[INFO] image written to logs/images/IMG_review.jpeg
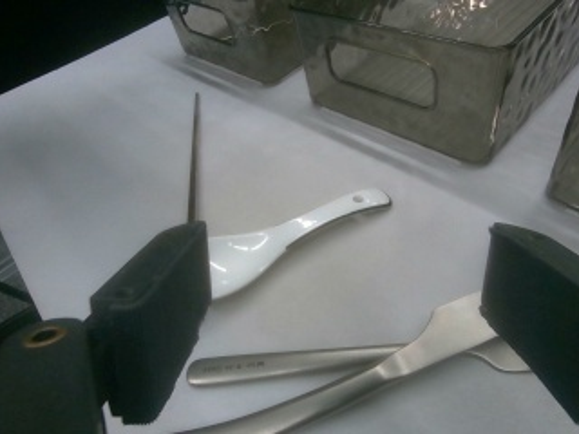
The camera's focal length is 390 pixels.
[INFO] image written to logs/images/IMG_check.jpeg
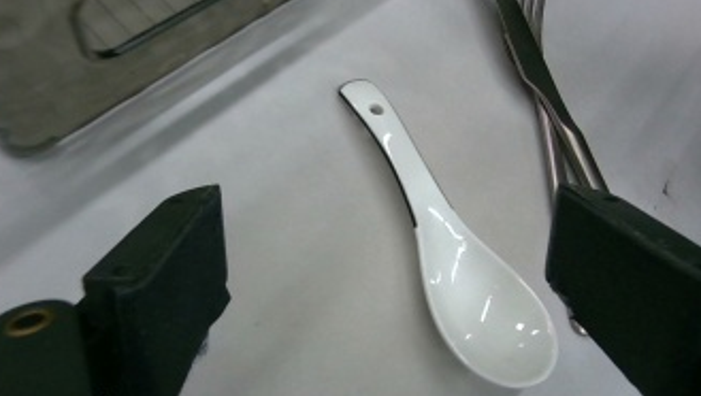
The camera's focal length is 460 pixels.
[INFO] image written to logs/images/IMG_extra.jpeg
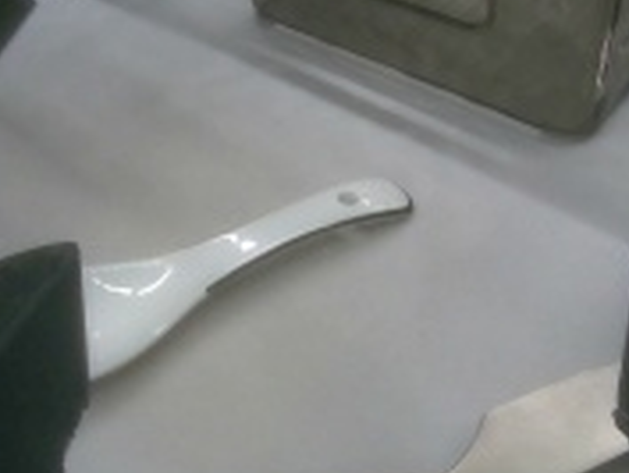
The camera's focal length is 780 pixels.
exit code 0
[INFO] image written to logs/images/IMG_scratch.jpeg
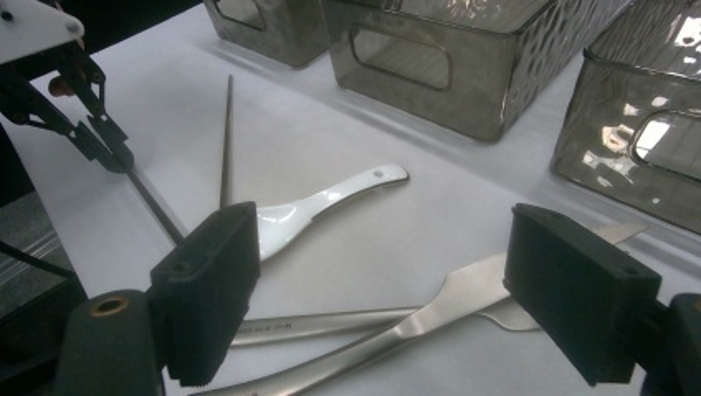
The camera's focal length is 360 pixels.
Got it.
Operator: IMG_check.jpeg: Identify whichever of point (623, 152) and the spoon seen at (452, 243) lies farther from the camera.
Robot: Point (623, 152)
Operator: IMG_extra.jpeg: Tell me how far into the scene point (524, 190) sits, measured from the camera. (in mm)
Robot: 240 millimeters
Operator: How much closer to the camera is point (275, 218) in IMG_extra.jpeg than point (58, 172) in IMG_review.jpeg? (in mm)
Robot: 98 millimeters
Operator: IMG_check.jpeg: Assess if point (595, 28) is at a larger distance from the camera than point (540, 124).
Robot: Yes
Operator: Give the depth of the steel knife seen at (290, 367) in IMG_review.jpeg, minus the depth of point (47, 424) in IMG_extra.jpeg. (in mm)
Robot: 90 millimeters
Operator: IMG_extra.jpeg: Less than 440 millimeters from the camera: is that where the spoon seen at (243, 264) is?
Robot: Yes
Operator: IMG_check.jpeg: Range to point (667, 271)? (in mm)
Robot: 70 millimeters
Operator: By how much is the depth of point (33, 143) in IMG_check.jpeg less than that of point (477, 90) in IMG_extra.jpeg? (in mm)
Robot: 112 millimeters
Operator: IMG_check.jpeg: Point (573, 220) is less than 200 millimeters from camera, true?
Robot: Yes
